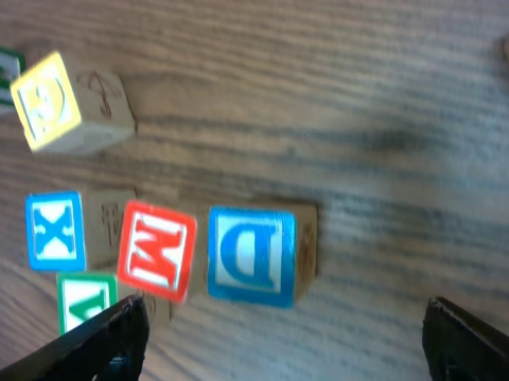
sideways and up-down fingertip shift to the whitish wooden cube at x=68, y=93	0.083 metres left, 0.050 metres up
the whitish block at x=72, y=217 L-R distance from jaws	0.081 metres left
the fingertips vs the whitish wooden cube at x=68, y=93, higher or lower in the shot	lower
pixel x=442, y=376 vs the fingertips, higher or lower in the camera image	lower
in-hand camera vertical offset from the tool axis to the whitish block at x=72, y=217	0.007 metres up
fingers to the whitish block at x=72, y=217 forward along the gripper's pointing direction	0.042 metres
